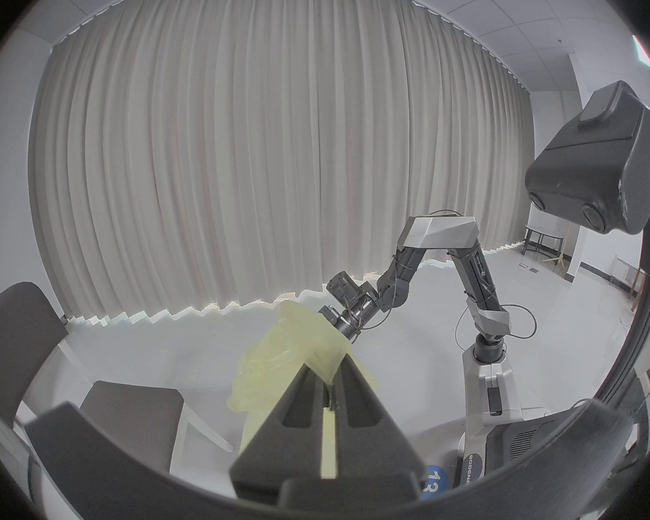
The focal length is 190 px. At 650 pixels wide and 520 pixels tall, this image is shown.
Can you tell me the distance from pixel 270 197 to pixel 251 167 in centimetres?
23.1

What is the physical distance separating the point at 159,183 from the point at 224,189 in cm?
46.4

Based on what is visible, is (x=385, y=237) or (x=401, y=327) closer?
(x=401, y=327)

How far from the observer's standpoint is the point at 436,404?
66.4 centimetres

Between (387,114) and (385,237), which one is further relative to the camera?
(385,237)

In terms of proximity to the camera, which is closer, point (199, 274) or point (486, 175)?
point (199, 274)

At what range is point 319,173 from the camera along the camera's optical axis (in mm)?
1201

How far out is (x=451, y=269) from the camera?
178.5cm

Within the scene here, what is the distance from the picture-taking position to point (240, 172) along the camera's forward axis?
1.070m

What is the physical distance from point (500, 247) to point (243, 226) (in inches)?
119.57

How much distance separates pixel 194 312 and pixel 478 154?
284.6cm

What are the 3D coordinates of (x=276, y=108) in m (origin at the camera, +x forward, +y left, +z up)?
(0.965, 0.303, 0.937)

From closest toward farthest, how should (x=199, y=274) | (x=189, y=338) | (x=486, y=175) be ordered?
1. (x=189, y=338)
2. (x=199, y=274)
3. (x=486, y=175)

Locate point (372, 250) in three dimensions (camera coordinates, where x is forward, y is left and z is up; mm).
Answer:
(1551, -390, 80)

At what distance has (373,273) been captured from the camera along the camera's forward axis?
165.8 cm

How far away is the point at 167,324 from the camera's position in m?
1.155

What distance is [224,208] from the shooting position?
42.99 inches

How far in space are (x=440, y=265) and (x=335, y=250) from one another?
1267 mm

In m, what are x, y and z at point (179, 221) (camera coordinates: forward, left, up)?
(1.053, 0.960, 0.250)

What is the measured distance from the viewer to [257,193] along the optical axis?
3.740 feet

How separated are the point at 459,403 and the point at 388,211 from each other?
129.3 centimetres

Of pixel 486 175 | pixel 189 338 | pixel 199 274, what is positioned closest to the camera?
pixel 189 338

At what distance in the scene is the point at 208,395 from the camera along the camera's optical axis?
721 millimetres
